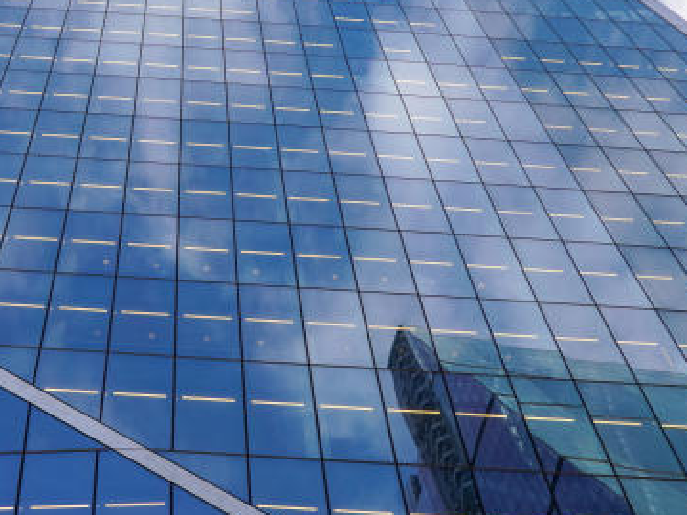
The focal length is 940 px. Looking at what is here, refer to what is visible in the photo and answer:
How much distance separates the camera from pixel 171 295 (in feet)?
90.4

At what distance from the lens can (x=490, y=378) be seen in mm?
27218

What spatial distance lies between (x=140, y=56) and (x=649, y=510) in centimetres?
2593

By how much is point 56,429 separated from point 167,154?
13.5 m

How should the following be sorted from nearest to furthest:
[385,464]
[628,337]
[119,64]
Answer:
[385,464]
[628,337]
[119,64]

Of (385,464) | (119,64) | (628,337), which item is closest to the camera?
(385,464)

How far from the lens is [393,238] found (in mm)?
32080

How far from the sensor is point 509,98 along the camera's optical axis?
4158cm

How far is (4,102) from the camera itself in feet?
113

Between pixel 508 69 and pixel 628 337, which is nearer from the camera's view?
pixel 628 337

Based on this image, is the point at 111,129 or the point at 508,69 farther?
the point at 508,69

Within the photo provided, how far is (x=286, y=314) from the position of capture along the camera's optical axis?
27.8 meters

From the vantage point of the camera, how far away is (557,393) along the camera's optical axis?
27445 millimetres

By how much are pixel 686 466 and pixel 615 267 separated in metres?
8.67

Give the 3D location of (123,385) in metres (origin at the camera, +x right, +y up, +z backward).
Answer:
(-5.85, -3.40, -24.26)

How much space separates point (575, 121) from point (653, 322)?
1232 cm

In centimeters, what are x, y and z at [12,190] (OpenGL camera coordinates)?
(-1115, 232, -3037)

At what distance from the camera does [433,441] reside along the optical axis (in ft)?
81.1

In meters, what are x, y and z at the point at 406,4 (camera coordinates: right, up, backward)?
(2.73, 12.22, -47.95)

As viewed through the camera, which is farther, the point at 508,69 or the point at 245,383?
the point at 508,69

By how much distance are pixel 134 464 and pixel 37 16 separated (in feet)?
84.5

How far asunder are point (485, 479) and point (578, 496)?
2263 millimetres

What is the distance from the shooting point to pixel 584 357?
95.3ft
